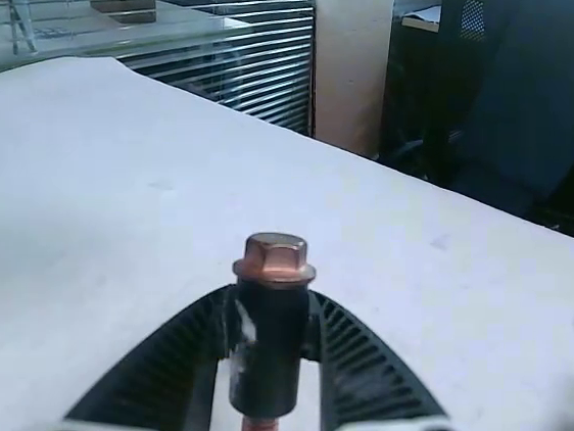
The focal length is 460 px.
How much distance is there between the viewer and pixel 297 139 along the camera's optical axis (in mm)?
524

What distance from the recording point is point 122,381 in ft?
0.304

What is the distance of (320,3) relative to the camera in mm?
1114

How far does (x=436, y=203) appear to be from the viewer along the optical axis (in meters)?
0.431

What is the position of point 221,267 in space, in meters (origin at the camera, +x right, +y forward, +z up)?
(-0.047, 0.324, -0.036)

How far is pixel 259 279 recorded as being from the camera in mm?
120

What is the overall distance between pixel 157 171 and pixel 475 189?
0.332 m

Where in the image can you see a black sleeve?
(266, 348)

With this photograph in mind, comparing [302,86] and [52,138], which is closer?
[52,138]

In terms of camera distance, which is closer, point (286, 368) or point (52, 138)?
point (286, 368)

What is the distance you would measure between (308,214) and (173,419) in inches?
12.37

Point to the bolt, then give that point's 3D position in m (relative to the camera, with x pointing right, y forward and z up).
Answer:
(272, 258), at (-0.004, 0.123, -0.012)

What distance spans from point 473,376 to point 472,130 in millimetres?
303

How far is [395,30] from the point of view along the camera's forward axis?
1.479 metres

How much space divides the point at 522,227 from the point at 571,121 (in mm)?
113

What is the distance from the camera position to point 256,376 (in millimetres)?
123

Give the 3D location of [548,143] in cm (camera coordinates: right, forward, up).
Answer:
(25.1, 44.7, 6.9)

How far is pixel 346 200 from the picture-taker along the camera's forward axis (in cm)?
41.9

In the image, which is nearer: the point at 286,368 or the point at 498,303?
the point at 286,368
